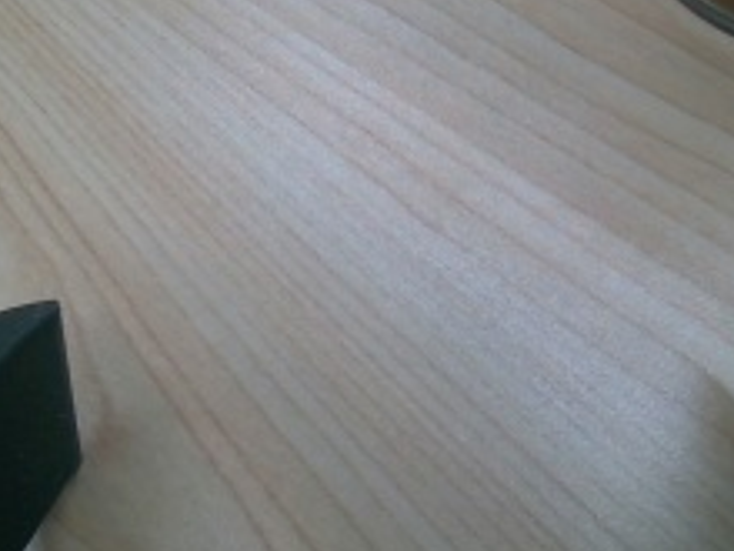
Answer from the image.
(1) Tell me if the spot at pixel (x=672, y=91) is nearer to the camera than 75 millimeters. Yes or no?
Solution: No
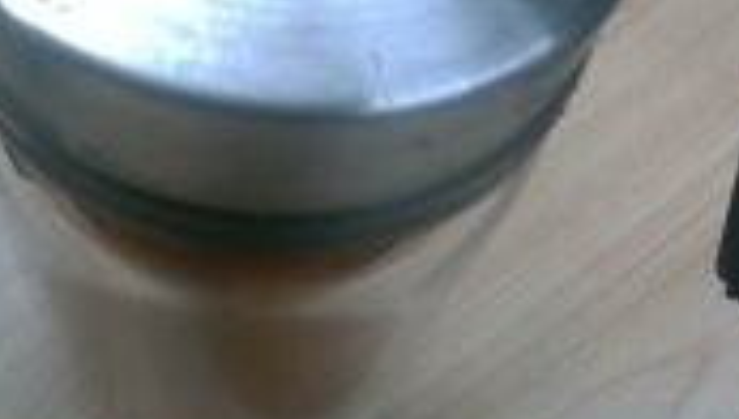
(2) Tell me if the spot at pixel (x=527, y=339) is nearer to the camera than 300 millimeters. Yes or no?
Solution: Yes
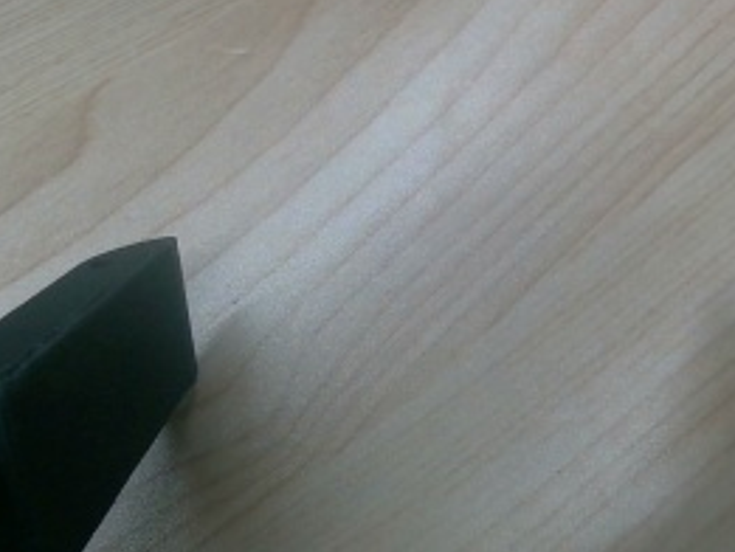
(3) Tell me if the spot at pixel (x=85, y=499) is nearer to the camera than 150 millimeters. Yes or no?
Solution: Yes
